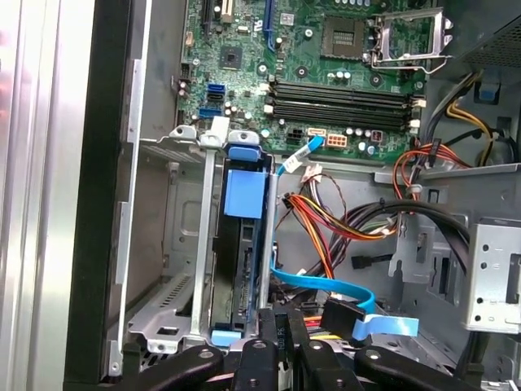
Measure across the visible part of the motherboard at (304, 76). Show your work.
Physical size ~ 24.0 cm
Edges: (181, 71), (424, 81)
Apparent size = sqrt((424 - 181)**2 + (81 - 71)**2) = 243 px
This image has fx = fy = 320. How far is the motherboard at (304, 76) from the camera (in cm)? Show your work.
Depth = focal length * physical size / apparent size = 320 * 24.0 / 243 = 31.6 cm
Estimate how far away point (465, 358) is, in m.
0.199
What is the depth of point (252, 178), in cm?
18.1
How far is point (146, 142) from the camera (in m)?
0.183
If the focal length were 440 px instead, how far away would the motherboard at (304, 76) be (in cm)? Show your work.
Depth = focal length * physical size / apparent size = 440 * 24.0 / 243 = 43.5 cm
